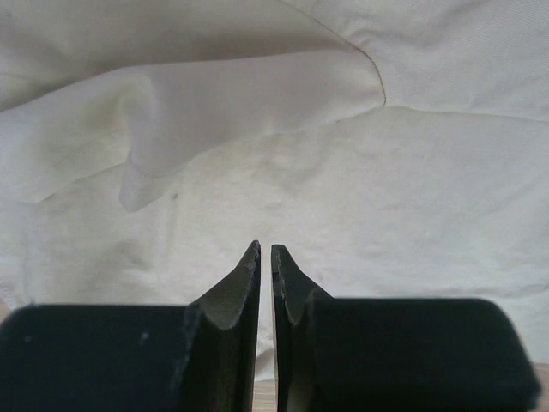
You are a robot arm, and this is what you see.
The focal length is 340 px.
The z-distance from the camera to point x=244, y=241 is 216 millimeters.
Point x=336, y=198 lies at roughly 200 millimeters from the camera.
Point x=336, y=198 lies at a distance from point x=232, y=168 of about 64 millimeters.
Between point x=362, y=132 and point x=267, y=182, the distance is 58 millimeters.
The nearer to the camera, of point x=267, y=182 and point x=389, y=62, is point x=389, y=62.
